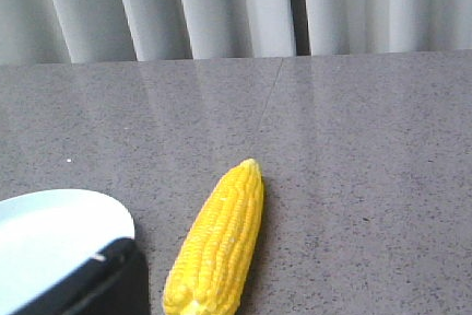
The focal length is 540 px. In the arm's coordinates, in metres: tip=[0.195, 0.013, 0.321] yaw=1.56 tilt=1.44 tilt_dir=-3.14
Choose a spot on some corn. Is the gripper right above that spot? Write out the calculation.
Corn: pixel (219, 247)
Going straight down, the gripper lands: below the picture
Gap right in the picture ≈ -0.085 m
Gap up in the picture ≈ 0.198 m
Picture right, in the arm's axes = (cos(yaw), sin(yaw)) = (cos(1.56), sin(1.56)) = (0.011, 1.000)
Picture up, in the arm's axes = (-sin(yaw), cos(yaw)) = (-1.000, 0.011)
Move = gap right · picture right + gap up · picture up = -0.085 · (0.011, 1.000) + 0.198 · (-1.000, 0.011) = (-0.199, -0.083) m
New position = tip + move = (0.195, 0.013) + (-0.199, -0.083) = (-0.004, -0.070) m
Length of the move = √((-0.199)² + (-0.083)²) = 0.216 m
Lined up (within 0.02 m)? 0.216 ≥ 0.02, so no
